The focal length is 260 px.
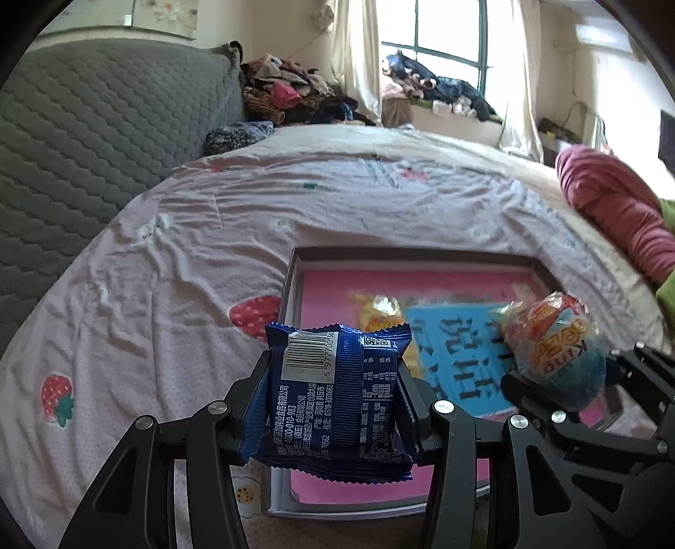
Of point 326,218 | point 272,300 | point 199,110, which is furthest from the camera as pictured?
point 199,110

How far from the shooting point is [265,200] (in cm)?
38.2

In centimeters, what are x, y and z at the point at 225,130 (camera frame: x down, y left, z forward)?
(-63.6, 43.2, 83.7)

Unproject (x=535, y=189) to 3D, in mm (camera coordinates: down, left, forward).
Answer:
(-320, -647, 604)

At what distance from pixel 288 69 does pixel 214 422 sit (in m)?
1.934

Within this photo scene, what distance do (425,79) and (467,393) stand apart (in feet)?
9.383

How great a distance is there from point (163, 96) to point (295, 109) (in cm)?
91.2

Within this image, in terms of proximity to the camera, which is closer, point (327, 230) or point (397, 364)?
point (397, 364)

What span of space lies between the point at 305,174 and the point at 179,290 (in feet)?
1.104

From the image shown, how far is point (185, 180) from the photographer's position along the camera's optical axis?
479 millimetres

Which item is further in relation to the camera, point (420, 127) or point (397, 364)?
point (420, 127)

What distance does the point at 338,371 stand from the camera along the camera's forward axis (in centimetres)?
9.9

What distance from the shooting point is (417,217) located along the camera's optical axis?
13.65 inches

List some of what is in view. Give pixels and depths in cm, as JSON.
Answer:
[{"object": "pale bedsheet", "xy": [169, 254], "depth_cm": 28.8}, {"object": "blue snack packet", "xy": [338, 393], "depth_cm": 9.5}, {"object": "box", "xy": [291, 275], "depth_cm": 23.0}]

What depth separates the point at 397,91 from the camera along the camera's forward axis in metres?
1.790

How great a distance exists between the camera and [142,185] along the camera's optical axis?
1.698 feet

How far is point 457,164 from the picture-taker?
64.3cm

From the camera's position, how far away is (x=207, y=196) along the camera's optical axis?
0.408 m
